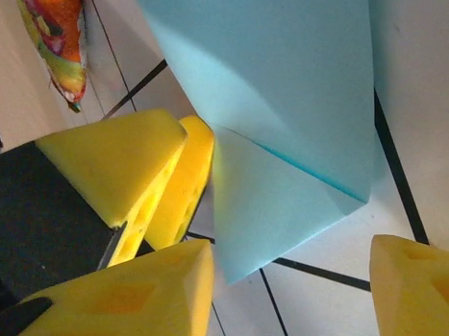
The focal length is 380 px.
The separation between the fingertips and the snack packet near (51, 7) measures 24.7 cm.
